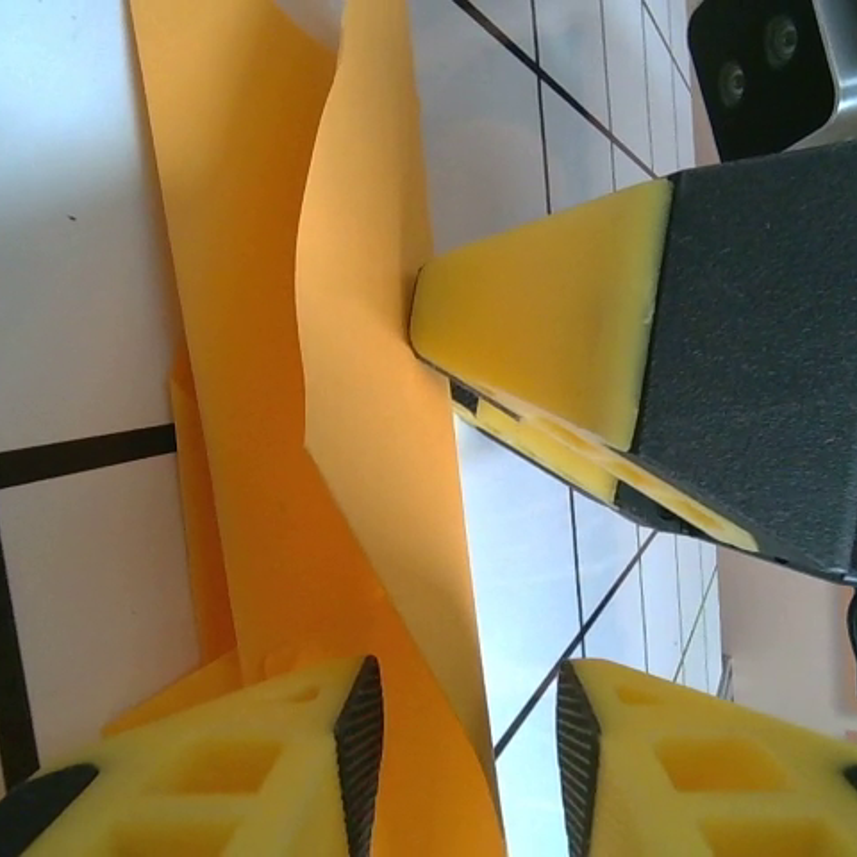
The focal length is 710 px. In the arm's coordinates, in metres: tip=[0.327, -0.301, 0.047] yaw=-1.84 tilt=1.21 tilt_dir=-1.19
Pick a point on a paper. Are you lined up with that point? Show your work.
Paper: pixel (341, 554)
Spot straight below the gripper: (259, 666)
Gap right in the image ≈ 0.017 m
Gap up in the image ≈ 0.017 m
Image right, in the arm's axes = (cos(yaw), sin(yaw)) = (cos(-1.84), sin(-1.84)) = (-0.266, -0.964)
Image up, in the arm's axes = (-sin(yaw), cos(yaw)) = (0.964, -0.266)
Move = gap right × image right + gap up × image up = 0.017 × (-0.266, -0.964) + 0.017 × (0.964, -0.266) = (0.012, -0.021) m
Target = tip + move = (0.327, -0.301) + (0.012, -0.021) = (0.339, -0.322) m
Distance to move = √(0.012² + (-0.021)²) = 0.024 m
Lined up (within 0.02 m)? 0.024 ≥ 0.02, so no
